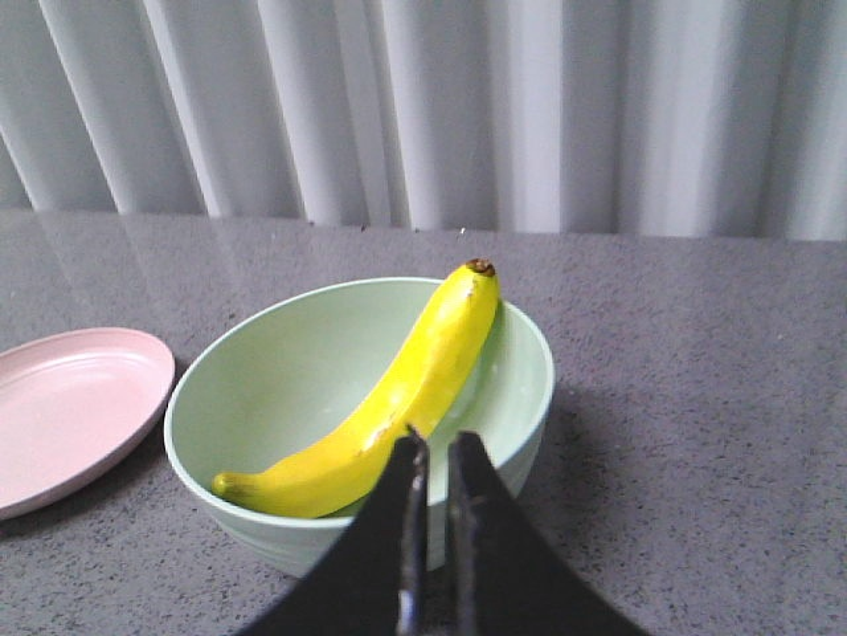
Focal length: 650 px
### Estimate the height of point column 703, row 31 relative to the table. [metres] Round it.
approx. 0.18 m

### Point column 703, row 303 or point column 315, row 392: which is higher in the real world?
point column 315, row 392

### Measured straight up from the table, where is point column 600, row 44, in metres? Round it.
approx. 0.18 m

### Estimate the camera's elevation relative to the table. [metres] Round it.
approx. 0.29 m

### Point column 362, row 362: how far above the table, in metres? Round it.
approx. 0.05 m

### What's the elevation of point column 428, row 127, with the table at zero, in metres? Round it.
approx. 0.11 m

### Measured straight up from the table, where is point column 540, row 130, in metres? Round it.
approx. 0.10 m

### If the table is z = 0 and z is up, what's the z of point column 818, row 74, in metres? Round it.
approx. 0.14 m

